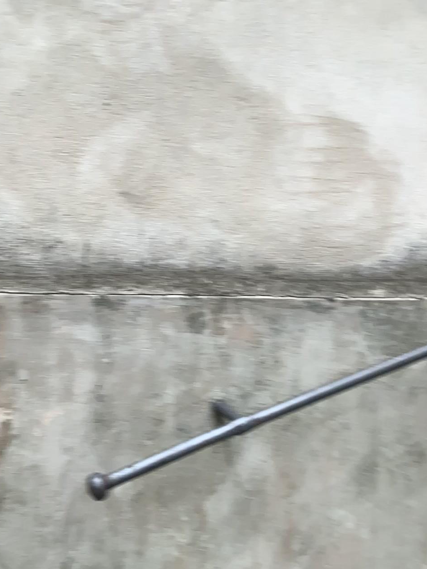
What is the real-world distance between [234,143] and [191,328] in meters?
0.44

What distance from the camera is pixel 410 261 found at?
180 cm

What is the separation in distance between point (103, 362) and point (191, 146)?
0.52 metres

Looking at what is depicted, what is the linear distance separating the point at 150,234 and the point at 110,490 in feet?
1.83

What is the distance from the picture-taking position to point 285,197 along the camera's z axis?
5.56 feet

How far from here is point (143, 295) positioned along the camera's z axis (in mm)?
1549

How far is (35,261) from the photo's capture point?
148 centimetres

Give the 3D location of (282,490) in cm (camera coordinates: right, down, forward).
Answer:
(16, 48, 168)

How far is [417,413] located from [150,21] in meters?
1.13

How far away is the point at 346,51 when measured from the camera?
1.74m

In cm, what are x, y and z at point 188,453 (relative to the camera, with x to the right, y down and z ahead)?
(-6, 38, 159)

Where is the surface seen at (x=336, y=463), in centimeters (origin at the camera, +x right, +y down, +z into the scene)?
(30, 43, 172)

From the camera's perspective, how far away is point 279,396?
166 centimetres

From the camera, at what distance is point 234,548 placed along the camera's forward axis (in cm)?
165

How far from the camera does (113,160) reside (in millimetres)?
1552

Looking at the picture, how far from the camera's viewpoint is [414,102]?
1816 millimetres

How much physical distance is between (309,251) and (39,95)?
2.31ft
